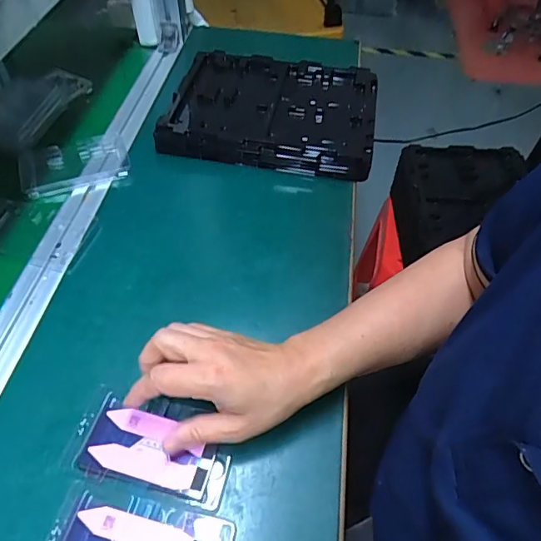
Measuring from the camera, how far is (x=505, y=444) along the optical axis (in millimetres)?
227

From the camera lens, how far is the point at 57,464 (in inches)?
14.33

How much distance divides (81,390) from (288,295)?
0.712 ft

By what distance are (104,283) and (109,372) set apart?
109 millimetres

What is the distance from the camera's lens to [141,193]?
567mm

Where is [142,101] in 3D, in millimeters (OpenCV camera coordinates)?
(-204, -269, 742)

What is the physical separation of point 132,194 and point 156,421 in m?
0.292

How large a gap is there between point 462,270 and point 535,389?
0.642 feet

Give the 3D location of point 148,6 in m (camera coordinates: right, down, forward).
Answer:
(-0.186, -0.402, 0.708)

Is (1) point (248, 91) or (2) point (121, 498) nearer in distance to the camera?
(2) point (121, 498)

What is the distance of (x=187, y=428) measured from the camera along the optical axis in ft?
1.163

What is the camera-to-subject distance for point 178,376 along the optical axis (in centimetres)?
34.2

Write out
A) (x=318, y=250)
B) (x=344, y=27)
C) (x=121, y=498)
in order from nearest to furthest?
(x=121, y=498) → (x=318, y=250) → (x=344, y=27)

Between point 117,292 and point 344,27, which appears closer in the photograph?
point 117,292

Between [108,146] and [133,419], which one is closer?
[133,419]

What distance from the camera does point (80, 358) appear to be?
426 mm

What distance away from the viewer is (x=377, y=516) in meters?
0.409

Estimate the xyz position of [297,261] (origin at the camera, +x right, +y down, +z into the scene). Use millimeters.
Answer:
(30, -10, 513)

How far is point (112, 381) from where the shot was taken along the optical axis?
0.405m

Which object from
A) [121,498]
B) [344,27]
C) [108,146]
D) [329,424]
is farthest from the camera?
[344,27]

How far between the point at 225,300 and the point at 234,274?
0.097 ft

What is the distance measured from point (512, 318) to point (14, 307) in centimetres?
43.9

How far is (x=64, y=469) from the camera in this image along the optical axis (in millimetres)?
360
